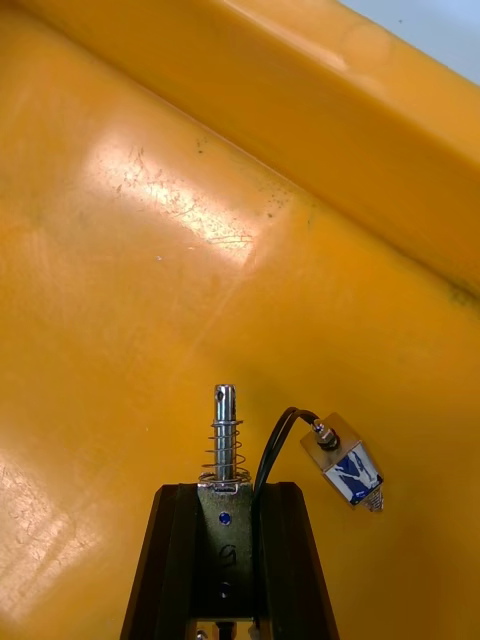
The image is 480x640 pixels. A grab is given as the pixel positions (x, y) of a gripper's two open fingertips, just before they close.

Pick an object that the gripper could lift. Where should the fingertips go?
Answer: [[298, 488], [377, 412]]

